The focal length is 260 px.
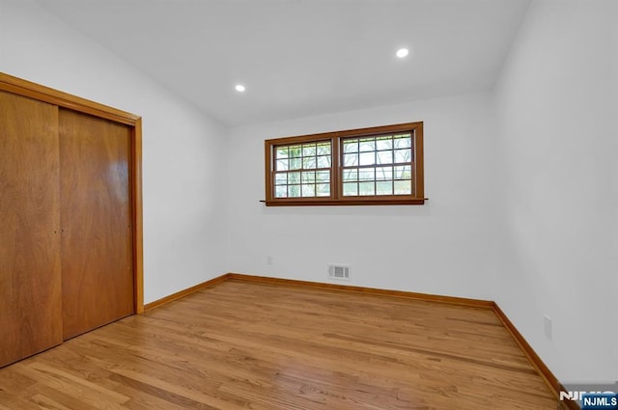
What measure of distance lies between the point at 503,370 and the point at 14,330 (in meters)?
3.53

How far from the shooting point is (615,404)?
44.1 inches

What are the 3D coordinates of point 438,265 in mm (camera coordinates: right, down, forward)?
(1551, 727, 3082)

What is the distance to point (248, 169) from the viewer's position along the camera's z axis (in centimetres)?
408

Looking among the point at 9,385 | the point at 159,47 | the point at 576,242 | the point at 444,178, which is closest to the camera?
the point at 576,242

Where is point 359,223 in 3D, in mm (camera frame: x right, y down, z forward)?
(676, 245, 3439)

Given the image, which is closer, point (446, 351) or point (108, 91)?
point (446, 351)

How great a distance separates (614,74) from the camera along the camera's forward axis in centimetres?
107

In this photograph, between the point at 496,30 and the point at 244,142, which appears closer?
the point at 496,30

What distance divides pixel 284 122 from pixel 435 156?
215 centimetres

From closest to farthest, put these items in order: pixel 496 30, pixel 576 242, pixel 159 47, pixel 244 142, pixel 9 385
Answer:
1. pixel 576 242
2. pixel 9 385
3. pixel 496 30
4. pixel 159 47
5. pixel 244 142

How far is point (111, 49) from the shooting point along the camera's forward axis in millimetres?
2574

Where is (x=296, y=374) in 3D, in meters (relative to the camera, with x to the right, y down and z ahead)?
(-0.08, 1.15, 1.75)

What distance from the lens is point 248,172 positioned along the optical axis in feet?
13.4

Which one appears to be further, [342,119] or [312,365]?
[342,119]

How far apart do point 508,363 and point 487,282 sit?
125cm

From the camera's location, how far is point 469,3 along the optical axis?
188cm

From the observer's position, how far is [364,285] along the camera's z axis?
3.41 meters

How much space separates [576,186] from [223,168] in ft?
13.1

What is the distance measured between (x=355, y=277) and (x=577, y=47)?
9.44 ft

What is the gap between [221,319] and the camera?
2648 mm

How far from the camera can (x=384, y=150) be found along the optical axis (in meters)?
3.39

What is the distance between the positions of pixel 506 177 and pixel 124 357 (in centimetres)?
362
